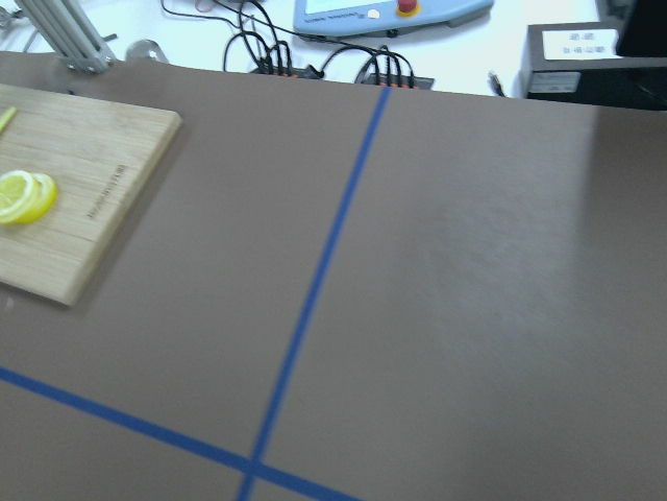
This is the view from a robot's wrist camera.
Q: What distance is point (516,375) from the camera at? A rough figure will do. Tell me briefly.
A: Approximately 366 mm.
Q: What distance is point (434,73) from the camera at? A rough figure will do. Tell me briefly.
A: Approximately 672 mm.
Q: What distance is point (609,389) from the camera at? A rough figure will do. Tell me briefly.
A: Approximately 350 mm.
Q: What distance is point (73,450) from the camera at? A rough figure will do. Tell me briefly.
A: Approximately 397 mm.
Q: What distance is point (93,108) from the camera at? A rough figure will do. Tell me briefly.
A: Approximately 583 mm.
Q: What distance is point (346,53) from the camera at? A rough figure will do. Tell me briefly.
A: Approximately 700 mm.
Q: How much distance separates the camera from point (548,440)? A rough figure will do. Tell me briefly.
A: 341 mm from the camera.
